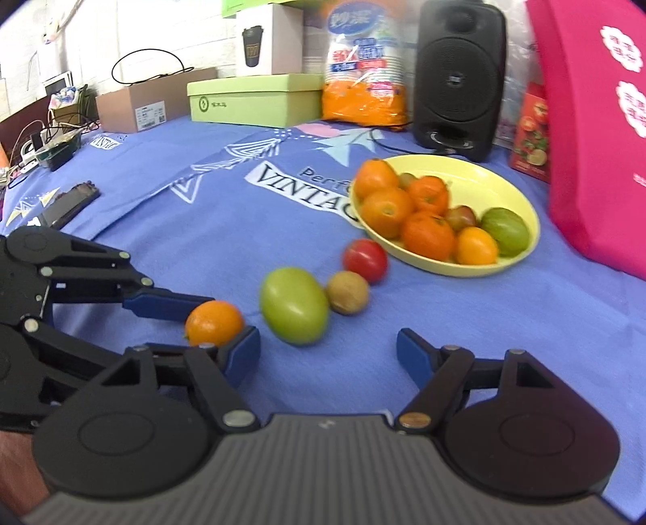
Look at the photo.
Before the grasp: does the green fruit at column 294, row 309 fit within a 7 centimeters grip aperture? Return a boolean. true
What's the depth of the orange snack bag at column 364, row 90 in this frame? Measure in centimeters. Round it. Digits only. 40
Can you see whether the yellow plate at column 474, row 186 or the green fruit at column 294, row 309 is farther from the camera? yellow plate
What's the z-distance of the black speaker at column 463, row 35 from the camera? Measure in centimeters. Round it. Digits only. 26
